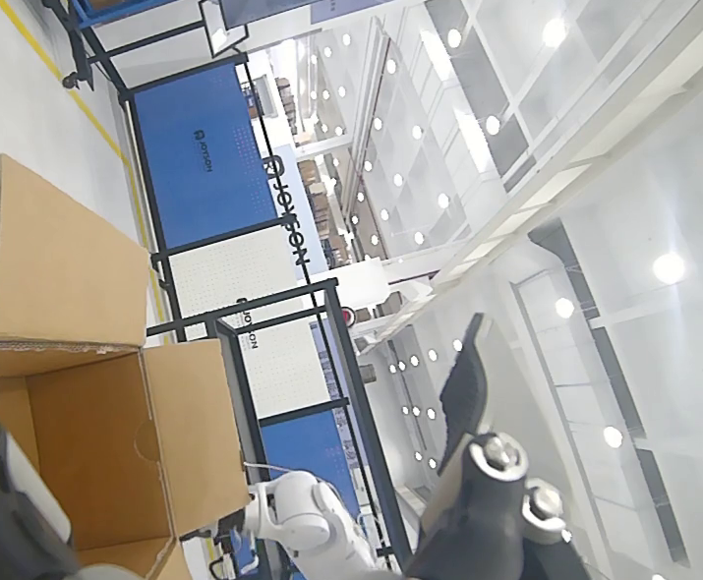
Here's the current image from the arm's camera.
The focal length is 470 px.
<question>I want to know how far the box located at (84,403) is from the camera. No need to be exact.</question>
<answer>51 centimetres, roughly.</answer>
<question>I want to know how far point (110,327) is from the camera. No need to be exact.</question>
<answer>41 centimetres, roughly.</answer>
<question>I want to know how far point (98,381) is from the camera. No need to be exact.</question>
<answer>51 centimetres, roughly.</answer>
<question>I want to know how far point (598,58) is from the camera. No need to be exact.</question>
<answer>460 centimetres, roughly.</answer>
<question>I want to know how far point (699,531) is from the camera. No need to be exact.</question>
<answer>472 centimetres, roughly.</answer>
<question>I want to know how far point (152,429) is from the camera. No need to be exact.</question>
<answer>51 centimetres, roughly.</answer>
